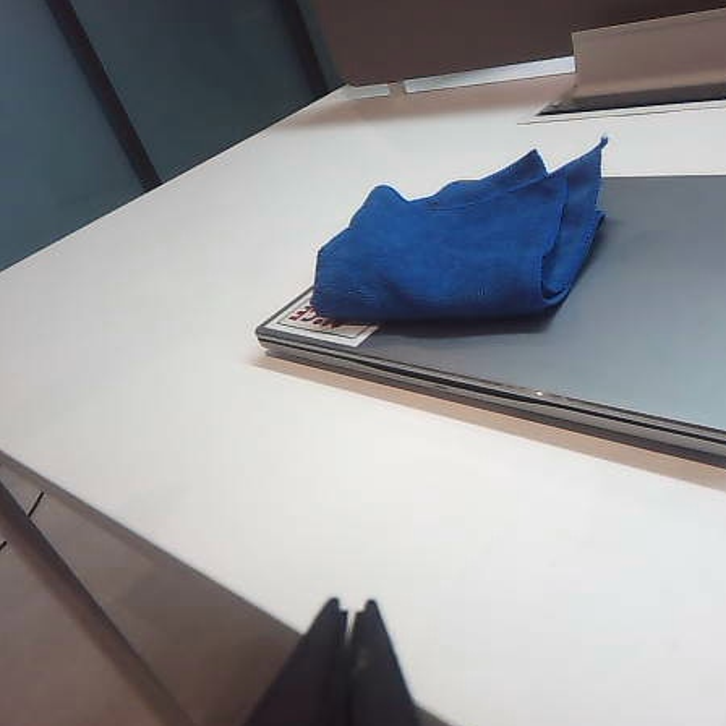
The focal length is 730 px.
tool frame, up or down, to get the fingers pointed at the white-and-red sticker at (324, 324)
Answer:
down
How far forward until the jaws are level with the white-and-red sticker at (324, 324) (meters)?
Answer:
roughly 0.334m
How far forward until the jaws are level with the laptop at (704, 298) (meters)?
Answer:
roughly 0.262m
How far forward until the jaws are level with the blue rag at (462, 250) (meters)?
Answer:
roughly 0.352m
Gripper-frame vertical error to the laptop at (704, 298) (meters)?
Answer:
down: 0.089m
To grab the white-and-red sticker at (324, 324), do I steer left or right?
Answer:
left
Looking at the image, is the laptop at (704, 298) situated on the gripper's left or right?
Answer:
right
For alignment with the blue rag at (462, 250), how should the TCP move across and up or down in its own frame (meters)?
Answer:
right: 0.026m and down: 0.104m
